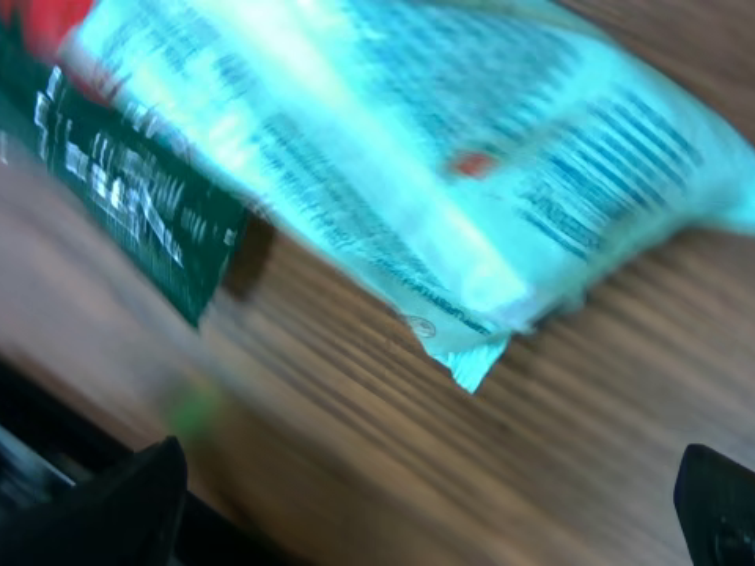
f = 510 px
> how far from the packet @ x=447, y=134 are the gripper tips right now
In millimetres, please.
60
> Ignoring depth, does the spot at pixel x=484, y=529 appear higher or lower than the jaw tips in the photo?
lower
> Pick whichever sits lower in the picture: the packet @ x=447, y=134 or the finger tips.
the finger tips
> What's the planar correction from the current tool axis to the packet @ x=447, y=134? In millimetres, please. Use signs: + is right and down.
(3, -59)
